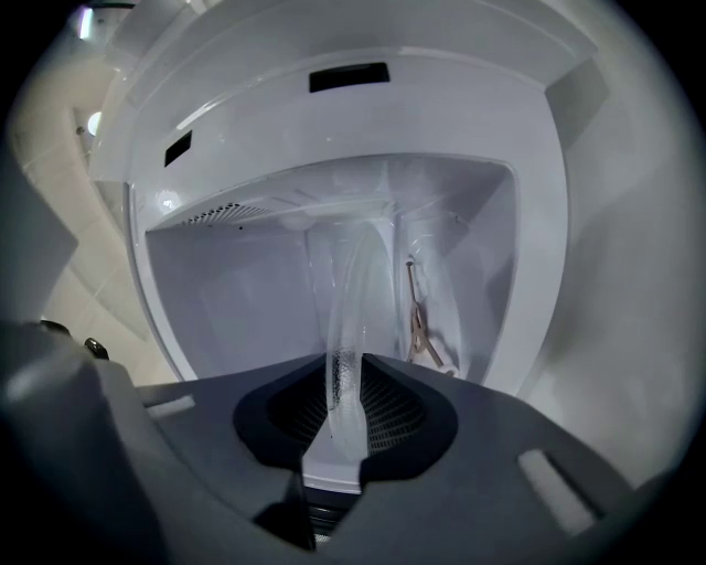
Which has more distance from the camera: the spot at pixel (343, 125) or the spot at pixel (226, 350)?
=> The spot at pixel (226, 350)
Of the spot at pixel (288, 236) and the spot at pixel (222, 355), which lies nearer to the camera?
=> The spot at pixel (222, 355)
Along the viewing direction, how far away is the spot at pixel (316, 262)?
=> 32.1 cm
